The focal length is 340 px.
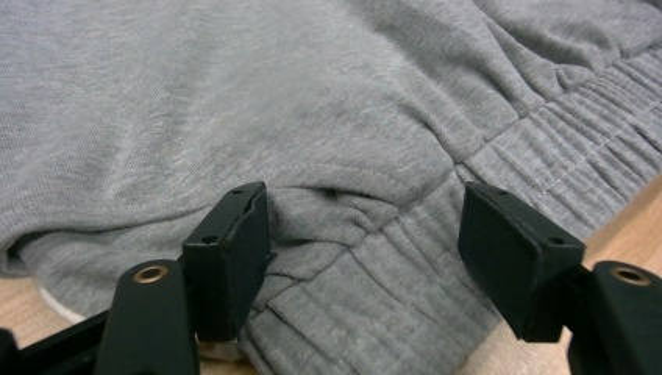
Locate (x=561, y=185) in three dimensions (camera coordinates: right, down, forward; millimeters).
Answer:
(80, -1, 117)

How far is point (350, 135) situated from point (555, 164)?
0.075 metres

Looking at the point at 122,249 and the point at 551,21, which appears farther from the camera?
the point at 551,21

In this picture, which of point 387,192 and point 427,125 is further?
point 427,125

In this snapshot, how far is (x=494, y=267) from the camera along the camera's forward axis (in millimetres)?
81

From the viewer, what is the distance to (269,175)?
11.2 cm

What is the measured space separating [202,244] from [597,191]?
0.129 m

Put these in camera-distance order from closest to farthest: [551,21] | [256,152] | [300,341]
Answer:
[300,341] < [256,152] < [551,21]

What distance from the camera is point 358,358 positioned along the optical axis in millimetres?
86

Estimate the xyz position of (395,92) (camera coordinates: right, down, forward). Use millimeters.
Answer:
(25, -36, 130)

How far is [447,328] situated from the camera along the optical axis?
0.092 meters

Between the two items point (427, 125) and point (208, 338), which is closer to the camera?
point (208, 338)

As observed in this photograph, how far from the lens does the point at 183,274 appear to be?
66mm

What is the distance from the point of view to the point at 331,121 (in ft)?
0.410

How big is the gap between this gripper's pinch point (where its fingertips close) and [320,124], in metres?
0.035

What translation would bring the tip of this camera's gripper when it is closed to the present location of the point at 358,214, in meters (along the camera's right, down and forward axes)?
(-0.001, 0.001, -0.012)

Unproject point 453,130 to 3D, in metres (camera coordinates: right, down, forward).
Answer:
(0.046, -0.022, 0.127)

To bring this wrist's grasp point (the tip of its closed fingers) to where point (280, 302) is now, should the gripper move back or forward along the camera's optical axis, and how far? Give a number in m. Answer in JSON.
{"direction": "back", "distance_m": 0.021}

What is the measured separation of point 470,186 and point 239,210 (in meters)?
0.060

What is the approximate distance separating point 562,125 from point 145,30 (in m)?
0.192

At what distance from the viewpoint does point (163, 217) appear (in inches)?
3.99

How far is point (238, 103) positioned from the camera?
5.31 inches

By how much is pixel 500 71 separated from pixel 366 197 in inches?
3.65

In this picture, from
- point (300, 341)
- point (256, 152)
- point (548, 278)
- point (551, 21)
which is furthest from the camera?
point (551, 21)

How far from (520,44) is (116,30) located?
0.642ft

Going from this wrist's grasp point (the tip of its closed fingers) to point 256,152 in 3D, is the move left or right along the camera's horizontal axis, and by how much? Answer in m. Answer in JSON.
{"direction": "left", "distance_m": 0.035}

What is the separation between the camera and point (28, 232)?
9.7cm
